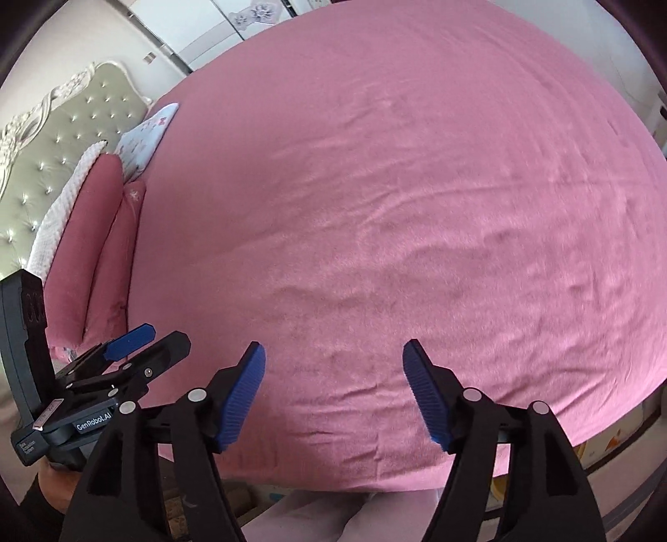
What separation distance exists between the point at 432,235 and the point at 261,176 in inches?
13.54

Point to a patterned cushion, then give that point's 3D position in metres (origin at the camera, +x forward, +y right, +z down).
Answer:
(146, 134), at (0.802, -0.862, -0.674)

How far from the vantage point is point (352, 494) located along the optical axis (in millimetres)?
249

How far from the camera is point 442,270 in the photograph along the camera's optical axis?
29.7 centimetres

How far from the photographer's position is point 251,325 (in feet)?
1.256

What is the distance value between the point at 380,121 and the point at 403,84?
0.436ft

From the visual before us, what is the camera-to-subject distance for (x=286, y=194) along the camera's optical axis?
42.8 cm

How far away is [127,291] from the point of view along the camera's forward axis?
1.872 ft

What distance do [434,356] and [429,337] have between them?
0.024 metres

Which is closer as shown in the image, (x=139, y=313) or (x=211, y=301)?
(x=211, y=301)

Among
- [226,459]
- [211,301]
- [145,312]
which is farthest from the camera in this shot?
[145,312]

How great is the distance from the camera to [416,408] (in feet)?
0.852

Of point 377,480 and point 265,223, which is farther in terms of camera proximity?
point 265,223

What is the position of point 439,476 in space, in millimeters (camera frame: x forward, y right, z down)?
(217, 126, 233)

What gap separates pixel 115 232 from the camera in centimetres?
54.3

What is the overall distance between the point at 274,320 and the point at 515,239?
1.165ft

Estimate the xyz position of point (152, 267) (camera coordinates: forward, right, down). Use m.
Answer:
(0.550, -0.471, -0.034)

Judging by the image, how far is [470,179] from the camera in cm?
31.0

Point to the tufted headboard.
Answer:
(54, 137)
